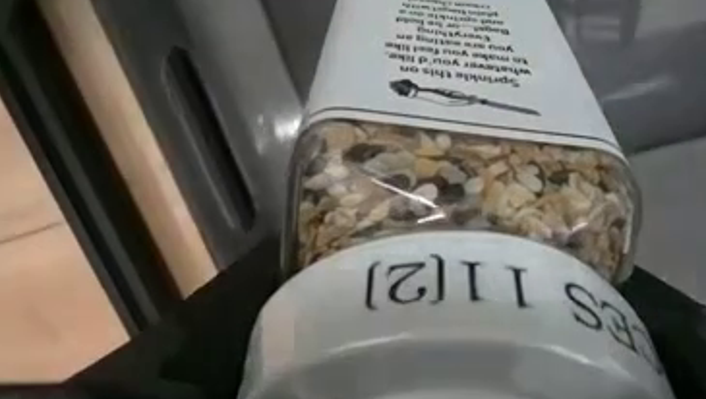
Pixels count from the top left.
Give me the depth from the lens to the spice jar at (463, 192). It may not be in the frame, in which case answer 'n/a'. Approximately 2.7 inches.
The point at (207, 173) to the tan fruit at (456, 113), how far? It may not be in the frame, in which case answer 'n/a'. n/a
